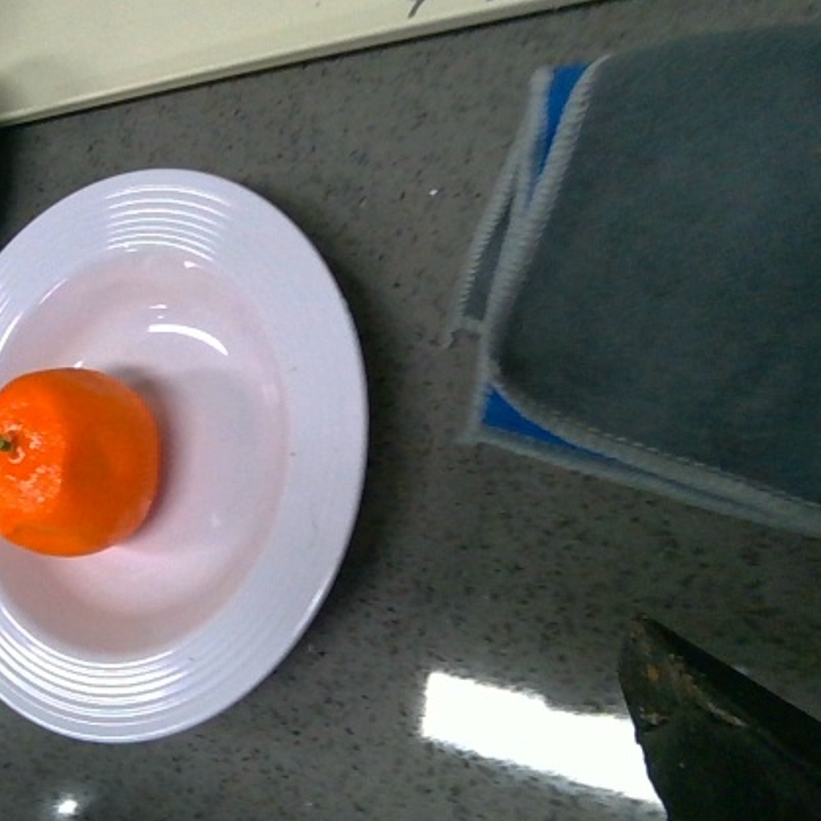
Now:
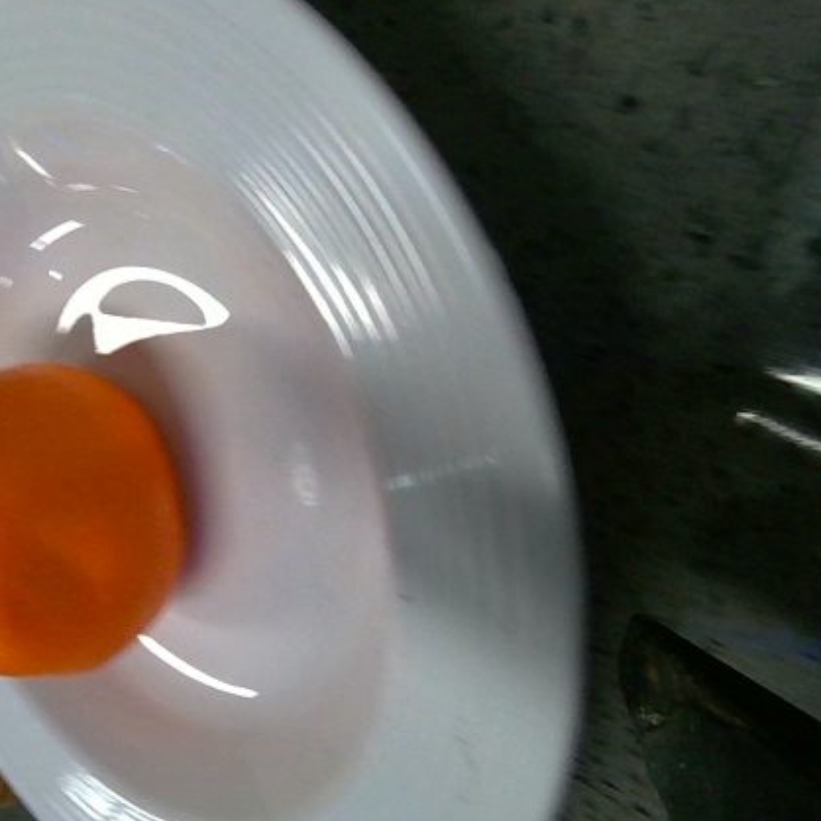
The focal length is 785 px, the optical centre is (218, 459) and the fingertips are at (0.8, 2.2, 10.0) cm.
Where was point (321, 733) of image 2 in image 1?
[227, 578]
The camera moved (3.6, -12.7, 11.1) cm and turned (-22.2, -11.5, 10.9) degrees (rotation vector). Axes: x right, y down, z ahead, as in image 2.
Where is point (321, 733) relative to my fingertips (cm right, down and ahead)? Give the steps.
In image 1: (227, 578)
Lens distortion: small
Without the rotation = (227, 578) rotated by (22.2, 11.5, -10.9) degrees = (383, 249)
Disparity in y = 249 − 733 = -484 px
Pixels from centre = 249 − 459 = -210 px
Depth = (focal length × move down − pixels from centre × move ahead) ÷ disparity = (785 × (-12.7) − (-210) × 11.1) ÷ (-484) = (-9969.5 − (-2331)) ÷ (-484) = -7638.5 ÷ (-484) = 15.8 cm
Right of the camera = (x − centre x) × depth ÷ focal length = (321 − 218) × 15.8 ÷ 785 = 2.1 cm
Down from the camera = (y − centre y) × depth ÷ focal length = (733 − 459) × 15.8 ÷ 785 = 5.5 cm
Offset = (right, down, depth) − fingertips = (2.1, 5.5, 15.8) − (0.8, 2.2, 10.0) = (1.3, 3.3, 5.8) cm
Would closing now pinch that exact spot? no
